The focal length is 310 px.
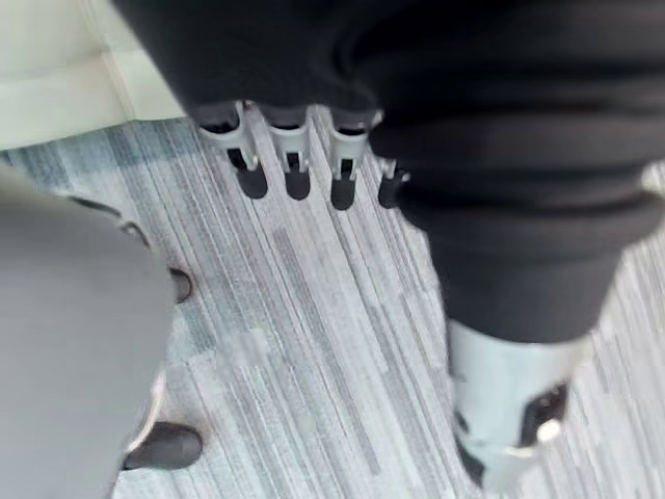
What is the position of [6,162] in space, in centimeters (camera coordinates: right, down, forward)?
(-46.5, -13.5, 43.1)

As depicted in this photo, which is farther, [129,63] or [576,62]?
[129,63]

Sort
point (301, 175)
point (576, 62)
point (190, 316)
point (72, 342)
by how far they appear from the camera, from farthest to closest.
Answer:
point (190, 316), point (301, 175), point (72, 342), point (576, 62)

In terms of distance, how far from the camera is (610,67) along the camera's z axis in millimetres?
63

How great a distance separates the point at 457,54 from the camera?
0.070m

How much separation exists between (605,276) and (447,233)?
0.044 meters

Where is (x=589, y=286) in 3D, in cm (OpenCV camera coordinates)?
(6.9, 0.8, 8.8)

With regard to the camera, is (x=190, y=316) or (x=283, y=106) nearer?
(x=283, y=106)

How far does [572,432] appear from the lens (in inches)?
31.41

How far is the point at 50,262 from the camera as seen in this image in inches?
4.52

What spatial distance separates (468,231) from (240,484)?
23.82 inches

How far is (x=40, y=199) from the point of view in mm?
128

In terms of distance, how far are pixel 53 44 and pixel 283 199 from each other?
1.072ft

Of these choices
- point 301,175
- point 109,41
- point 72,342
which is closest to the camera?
point 72,342

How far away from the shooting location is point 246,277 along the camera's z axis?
1.732 ft

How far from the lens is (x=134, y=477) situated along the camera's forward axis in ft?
1.544

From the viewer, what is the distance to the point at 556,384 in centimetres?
10.3

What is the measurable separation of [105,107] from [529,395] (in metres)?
0.516

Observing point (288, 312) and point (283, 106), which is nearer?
point (283, 106)

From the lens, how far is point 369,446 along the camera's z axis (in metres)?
0.595

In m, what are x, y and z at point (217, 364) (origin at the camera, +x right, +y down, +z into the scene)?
(-0.200, 0.170, 0.510)

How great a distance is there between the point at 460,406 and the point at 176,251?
0.487 metres

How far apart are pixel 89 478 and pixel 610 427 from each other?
1162 millimetres
